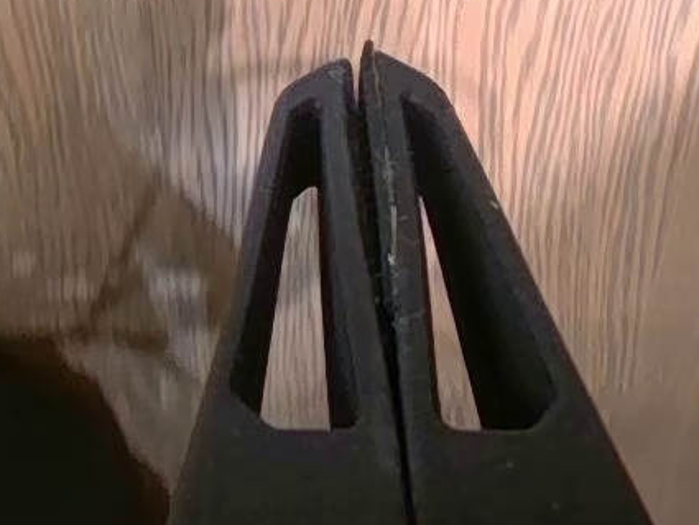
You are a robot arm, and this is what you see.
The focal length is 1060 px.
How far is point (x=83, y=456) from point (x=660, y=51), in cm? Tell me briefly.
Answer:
They're about 35.4 centimeters apart.
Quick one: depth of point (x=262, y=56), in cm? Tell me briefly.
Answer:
Depth: 47.6 centimeters.
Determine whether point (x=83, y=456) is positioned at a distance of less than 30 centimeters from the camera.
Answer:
No.
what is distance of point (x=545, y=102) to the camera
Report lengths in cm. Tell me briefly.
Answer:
That's 50.2 centimeters.
